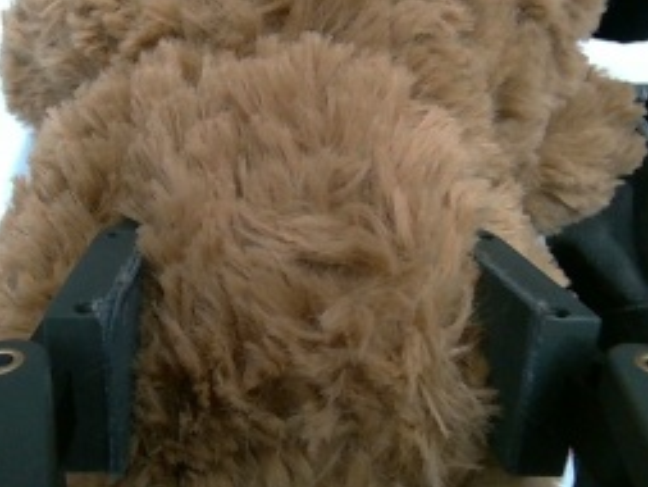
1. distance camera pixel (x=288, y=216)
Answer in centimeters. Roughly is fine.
9cm.
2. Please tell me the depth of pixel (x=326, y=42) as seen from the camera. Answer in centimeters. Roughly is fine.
11cm.
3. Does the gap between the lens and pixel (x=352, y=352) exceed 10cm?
No.
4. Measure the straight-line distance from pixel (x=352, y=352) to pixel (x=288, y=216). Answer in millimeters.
24mm.
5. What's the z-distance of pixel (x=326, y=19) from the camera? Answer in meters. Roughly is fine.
0.12m.
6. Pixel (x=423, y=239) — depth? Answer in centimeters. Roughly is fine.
9cm.
